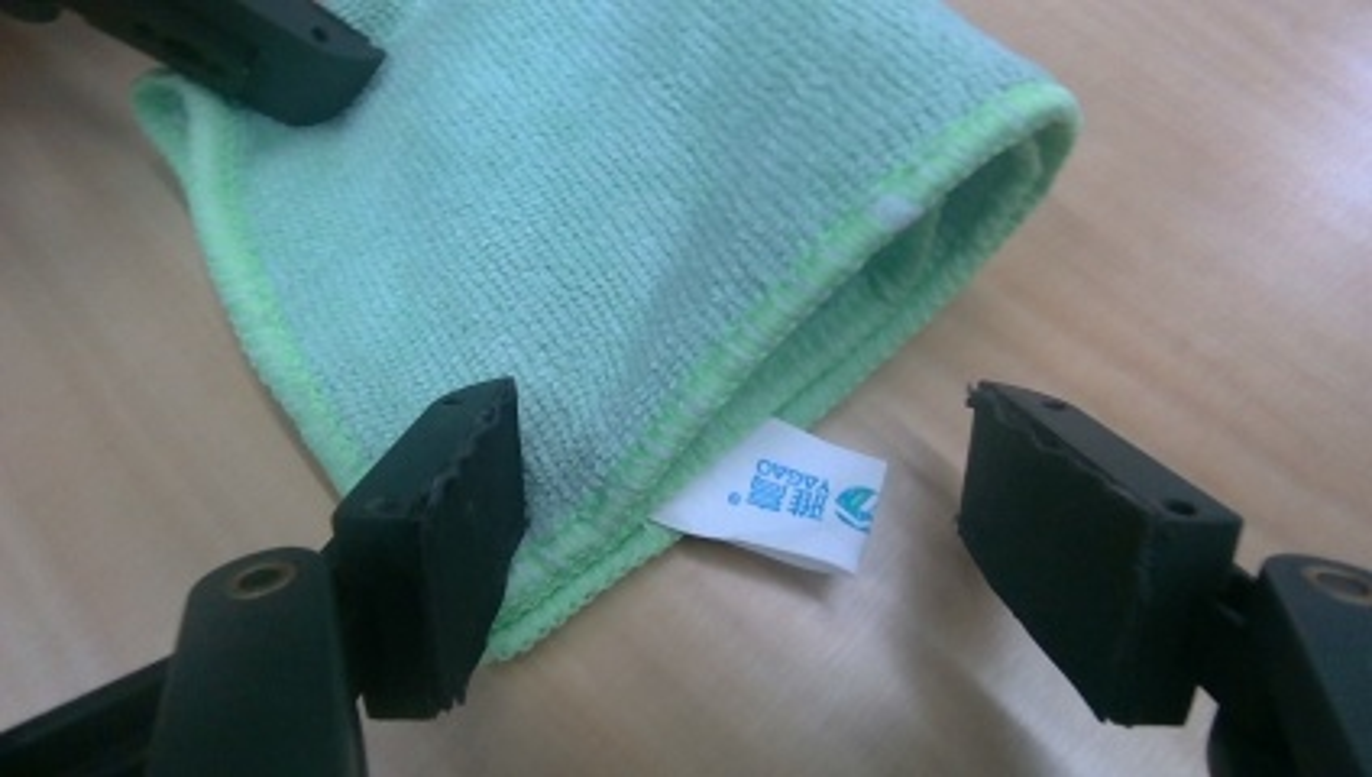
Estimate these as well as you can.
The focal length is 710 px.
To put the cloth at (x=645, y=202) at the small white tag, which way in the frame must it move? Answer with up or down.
down
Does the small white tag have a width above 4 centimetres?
No
